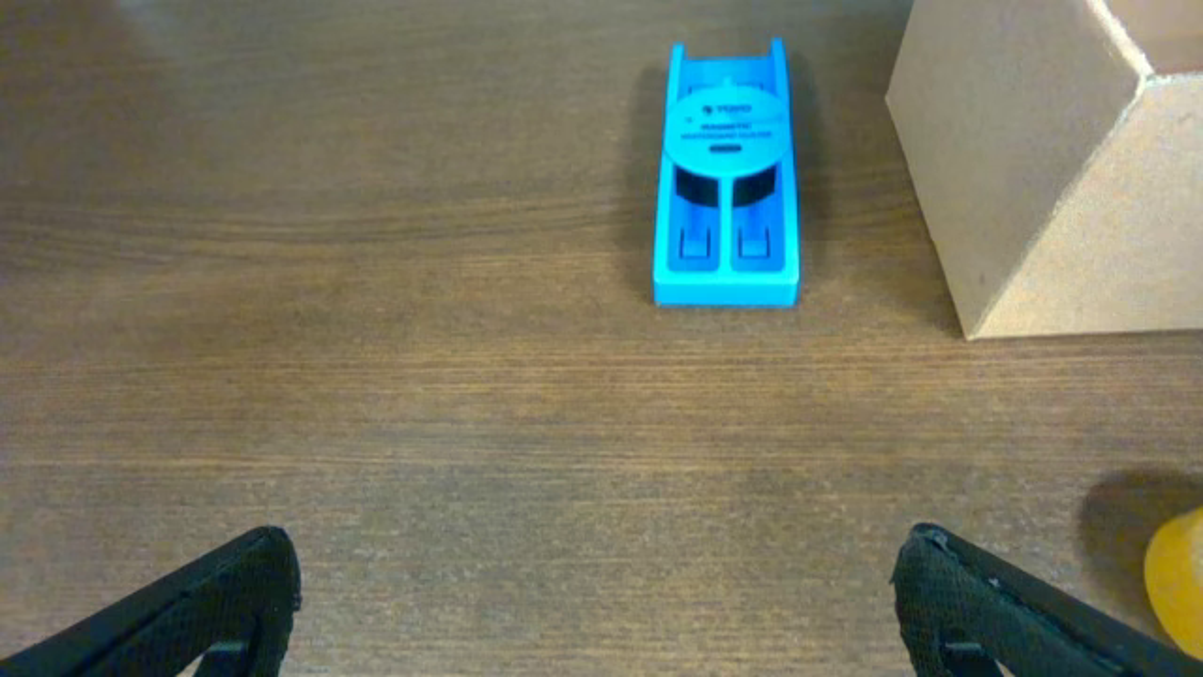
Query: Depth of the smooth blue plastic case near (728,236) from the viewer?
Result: Depth: 22.6 cm.
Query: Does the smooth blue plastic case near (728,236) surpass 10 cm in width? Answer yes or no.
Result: No
